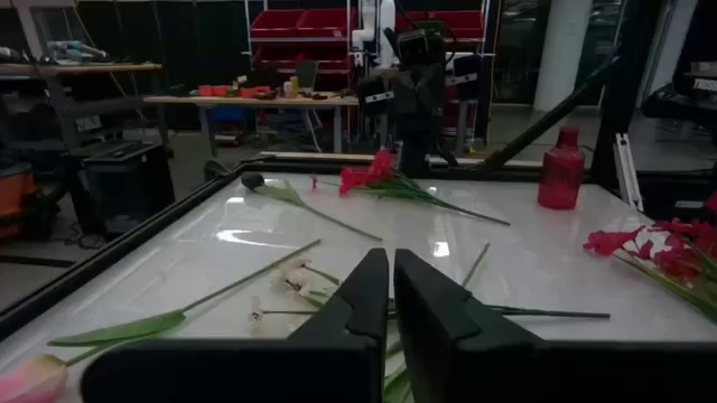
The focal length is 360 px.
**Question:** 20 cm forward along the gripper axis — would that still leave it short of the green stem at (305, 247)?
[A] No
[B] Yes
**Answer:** B

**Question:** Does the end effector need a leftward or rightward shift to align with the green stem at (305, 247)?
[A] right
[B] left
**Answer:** B

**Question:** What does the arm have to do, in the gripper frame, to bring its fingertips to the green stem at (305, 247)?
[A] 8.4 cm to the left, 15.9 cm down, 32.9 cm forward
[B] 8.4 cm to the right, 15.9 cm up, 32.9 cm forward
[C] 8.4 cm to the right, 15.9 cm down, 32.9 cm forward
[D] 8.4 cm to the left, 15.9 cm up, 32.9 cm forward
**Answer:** A

